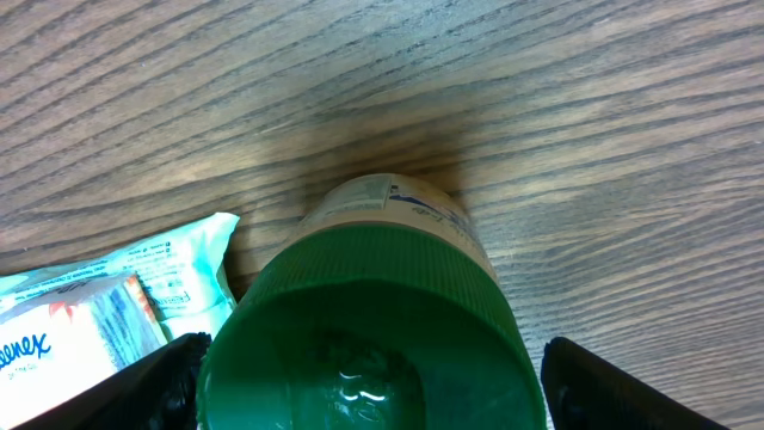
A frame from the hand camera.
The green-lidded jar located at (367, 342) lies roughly 32 mm from the fingertips.
